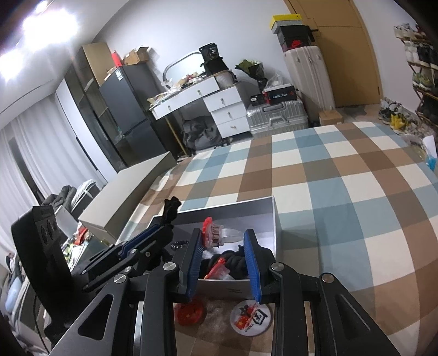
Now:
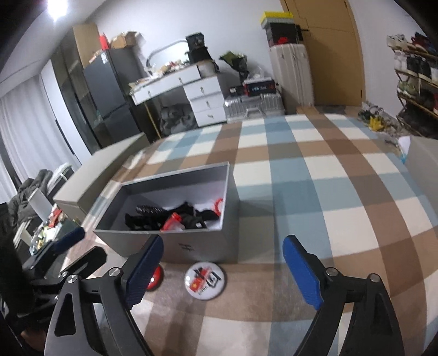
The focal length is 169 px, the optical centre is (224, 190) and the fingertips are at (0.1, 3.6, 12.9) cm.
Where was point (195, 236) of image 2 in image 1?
[244, 283]
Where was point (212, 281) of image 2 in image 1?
[259, 318]
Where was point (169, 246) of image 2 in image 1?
[214, 288]
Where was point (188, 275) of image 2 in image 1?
[234, 313]
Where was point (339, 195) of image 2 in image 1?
[379, 218]
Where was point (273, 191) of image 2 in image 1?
[315, 218]
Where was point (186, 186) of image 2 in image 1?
[227, 219]
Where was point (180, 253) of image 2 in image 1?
[226, 293]
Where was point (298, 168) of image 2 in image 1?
[337, 189]
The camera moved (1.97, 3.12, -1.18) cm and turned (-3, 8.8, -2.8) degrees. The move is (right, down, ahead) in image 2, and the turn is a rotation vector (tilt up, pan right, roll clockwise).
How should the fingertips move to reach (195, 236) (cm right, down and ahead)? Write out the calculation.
Same point in image 1: (244, 283)
Lens distortion: too large to triangulate
Depth ≈ 13.8 cm
Right of the camera = (x − centre x) × depth ÷ focal length = (195 − 224) × 13.8 ÷ 169 = -2.4 cm
Down from the camera = (y − centre y) × depth ÷ focal length = (236 − 190) × 13.8 ÷ 169 = 3.8 cm
Offset = (right, down, depth) − fingertips = (-2.4, 3.8, 13.8) − (0.1, 3.6, 12.9) = (-2.5, 0.2, 0.9) cm
Between the fingers? maybe
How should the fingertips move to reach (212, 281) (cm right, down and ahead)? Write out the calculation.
Same point in image 1: (259, 318)
Lens distortion: too large to triangulate
Depth ≈ 15.4 cm
Right of the camera ≈ -1.2 cm
Down from the camera ≈ 9.3 cm
Offset = (right, down, depth) − fingertips = (-1.2, 9.3, 15.4) − (0.1, 3.6, 12.9) = (-1.3, 5.7, 2.5) cm
Between the fingers? no
